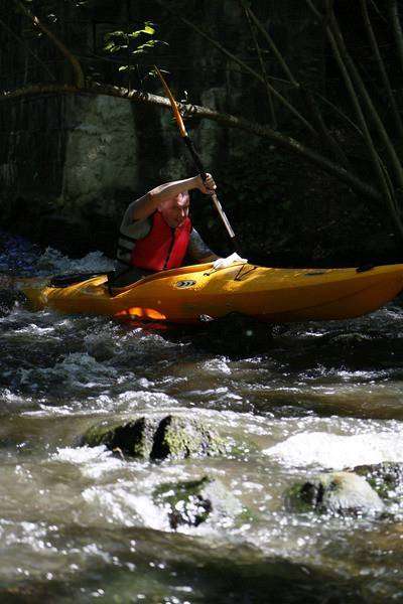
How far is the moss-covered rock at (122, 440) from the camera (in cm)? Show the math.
Edge pixels: (81, 436), (151, 451)
Actual size ≈ 27.4 cm
Apparent size = √((151 − 81)² + (451 − 436)²) = 72 px
Focal length ≈ 1690 px
Depth = focal length × actual size / apparent size = 1690 × 27.4 / 72 = 643.1 cm
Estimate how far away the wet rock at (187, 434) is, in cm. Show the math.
Edge pixels: (150, 454), (224, 448)
Actual size ≈ 28.0 cm
Apparent size = √((224 − 150)² + (454 − 448)²) = 74 px
Depth = focal length × actual size / apparent size = 1690 × 28.0 / 74 = 639.5 cm
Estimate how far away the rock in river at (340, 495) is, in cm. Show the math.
Edge pixels: (285, 497), (380, 497)
Actual size ≈ 30.1 cm
Apparent size = 380 − 285 = 95 px
Depth = focal length × actual size / apparent size = 1690 × 30.1 / 95 = 535.5 cm
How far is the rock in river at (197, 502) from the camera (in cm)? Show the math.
Edge pixels: (156, 506), (228, 491)
Actual size ≈ 23.3 cm
Apparent size = √((228 − 156)² + (506 − 491)²) = 74 px
Depth = focal length × actual size / apparent size = 1690 × 23.3 / 74 = 532.1 cm
